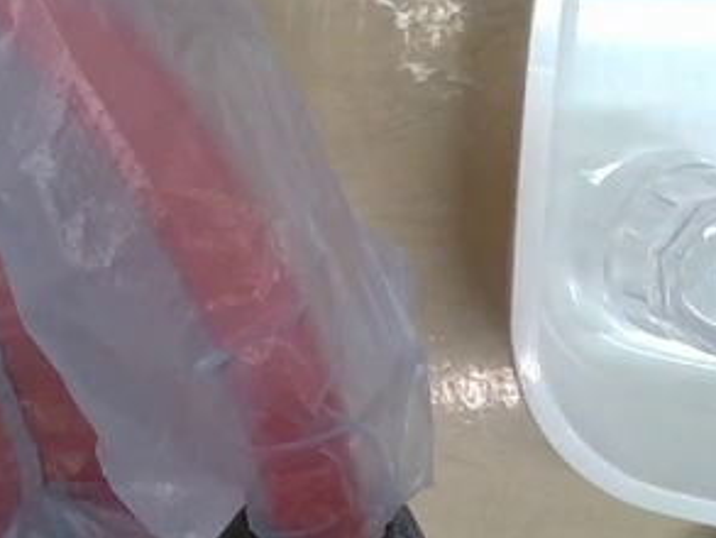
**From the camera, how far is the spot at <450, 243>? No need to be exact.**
13 in

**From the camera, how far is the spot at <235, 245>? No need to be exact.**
5 in

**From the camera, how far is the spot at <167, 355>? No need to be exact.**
5 in

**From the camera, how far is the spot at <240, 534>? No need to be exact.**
5 in

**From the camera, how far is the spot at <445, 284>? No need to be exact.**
14 in

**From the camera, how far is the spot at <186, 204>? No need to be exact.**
5 in

